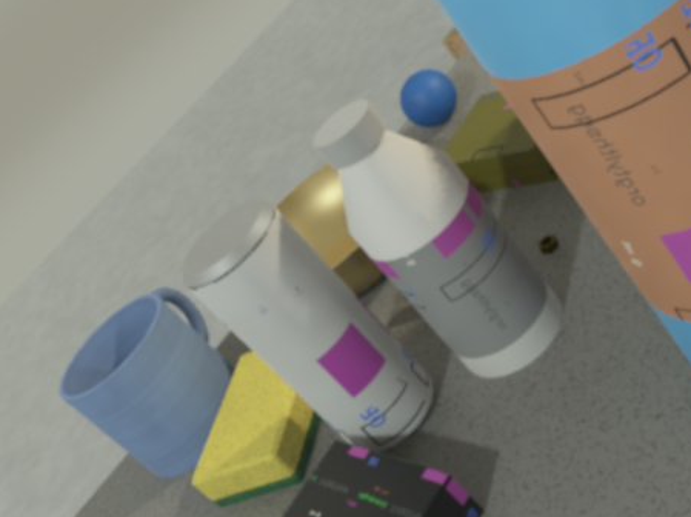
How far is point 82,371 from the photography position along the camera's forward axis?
0.584 m

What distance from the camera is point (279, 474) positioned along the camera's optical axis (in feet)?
1.553

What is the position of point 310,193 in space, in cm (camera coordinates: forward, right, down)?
(65.5, -2.5, -4.7)

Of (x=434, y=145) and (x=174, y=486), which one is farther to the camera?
(x=434, y=145)

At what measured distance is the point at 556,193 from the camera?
517 millimetres

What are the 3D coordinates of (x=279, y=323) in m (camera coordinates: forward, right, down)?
(0.402, -0.029, 0.029)

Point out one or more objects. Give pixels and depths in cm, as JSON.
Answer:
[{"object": "ball", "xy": [428, 97], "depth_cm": 65.7}, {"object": "bottle", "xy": [439, 243], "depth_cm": 39.3}, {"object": "mug", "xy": [153, 382], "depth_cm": 53.2}, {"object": "can", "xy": [308, 326], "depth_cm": 40.6}]

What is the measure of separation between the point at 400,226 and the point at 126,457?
32.9 cm

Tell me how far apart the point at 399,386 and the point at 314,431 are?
83mm

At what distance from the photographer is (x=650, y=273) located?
31.6 cm

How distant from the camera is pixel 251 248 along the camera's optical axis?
0.388 m

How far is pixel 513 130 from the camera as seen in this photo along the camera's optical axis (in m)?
0.545

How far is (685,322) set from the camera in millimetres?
327

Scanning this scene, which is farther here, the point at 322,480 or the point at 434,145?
the point at 434,145

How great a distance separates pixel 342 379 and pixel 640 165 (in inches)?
7.42

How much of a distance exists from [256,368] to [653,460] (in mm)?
261

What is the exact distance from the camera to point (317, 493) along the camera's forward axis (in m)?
0.413
